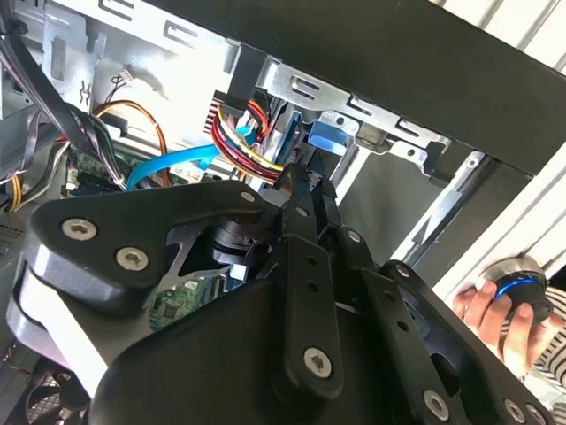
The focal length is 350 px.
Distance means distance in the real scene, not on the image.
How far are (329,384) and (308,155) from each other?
117mm

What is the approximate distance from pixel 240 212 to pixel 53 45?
0.207m

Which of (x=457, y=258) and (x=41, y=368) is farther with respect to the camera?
(x=41, y=368)

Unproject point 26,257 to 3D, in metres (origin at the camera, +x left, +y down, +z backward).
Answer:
(0.049, 0.009, -0.066)

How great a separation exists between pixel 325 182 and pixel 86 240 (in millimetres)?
108

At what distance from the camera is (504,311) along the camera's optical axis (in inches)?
14.70

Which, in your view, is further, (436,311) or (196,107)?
(196,107)

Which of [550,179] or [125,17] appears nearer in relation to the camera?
[125,17]

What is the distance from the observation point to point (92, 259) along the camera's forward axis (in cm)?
6.5

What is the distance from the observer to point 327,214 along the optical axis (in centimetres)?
13.7

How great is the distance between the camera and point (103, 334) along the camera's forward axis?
2.48 inches

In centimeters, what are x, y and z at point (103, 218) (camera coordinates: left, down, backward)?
(3.8, 0.2, -7.5)

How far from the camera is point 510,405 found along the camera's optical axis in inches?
3.06

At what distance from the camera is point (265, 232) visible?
0.372ft

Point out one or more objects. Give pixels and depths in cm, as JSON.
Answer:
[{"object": "round controller", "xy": [517, 285], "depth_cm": 38.1}]

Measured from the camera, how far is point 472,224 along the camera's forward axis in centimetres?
15.8

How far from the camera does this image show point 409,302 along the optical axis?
0.361ft

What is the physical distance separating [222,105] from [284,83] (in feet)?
0.082
